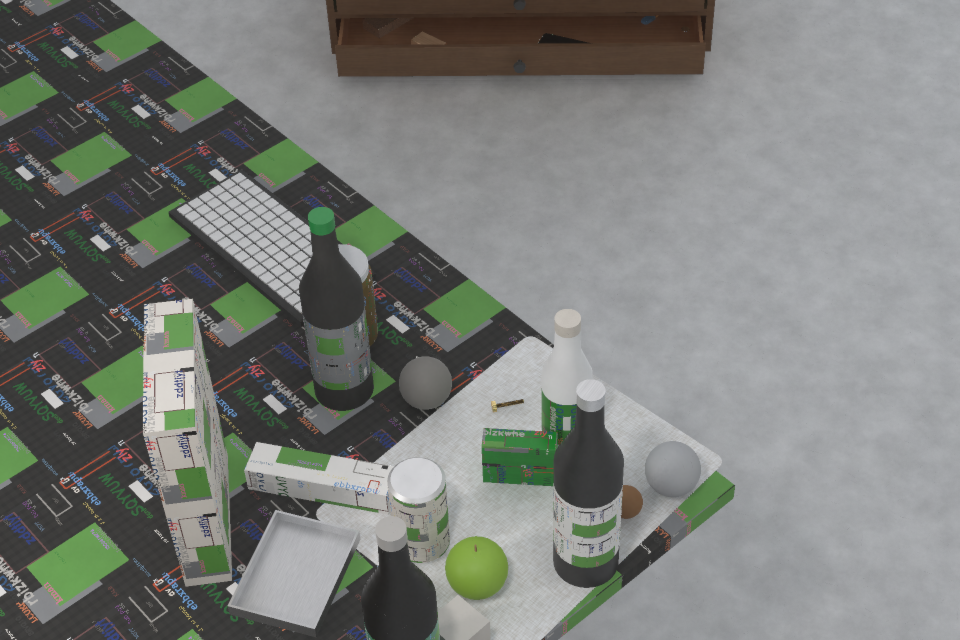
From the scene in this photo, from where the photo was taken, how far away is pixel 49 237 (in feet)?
7.614

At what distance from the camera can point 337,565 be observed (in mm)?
1917

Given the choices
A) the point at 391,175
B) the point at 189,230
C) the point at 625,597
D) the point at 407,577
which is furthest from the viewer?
the point at 391,175

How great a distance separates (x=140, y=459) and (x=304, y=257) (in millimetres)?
381

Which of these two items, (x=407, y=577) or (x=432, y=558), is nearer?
(x=407, y=577)

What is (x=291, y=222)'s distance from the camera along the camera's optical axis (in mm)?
2302

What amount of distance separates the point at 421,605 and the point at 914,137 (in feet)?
7.484

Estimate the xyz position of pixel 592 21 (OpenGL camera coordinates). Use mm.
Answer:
(264, 700, -3864)

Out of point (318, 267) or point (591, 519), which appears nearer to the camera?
point (591, 519)

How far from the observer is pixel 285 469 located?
1.972m

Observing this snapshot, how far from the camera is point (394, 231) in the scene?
2308 millimetres

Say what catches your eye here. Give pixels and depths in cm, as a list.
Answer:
- bottle (587, 495): 176.3 cm

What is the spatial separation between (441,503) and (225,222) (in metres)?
0.647

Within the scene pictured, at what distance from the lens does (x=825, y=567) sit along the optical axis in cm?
281.3

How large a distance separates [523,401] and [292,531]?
0.337 metres

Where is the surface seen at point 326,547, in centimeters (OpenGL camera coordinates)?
(-18.0, -26.7, -193.5)

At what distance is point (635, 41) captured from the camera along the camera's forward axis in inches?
149.87

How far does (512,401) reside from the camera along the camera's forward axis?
2.074 m
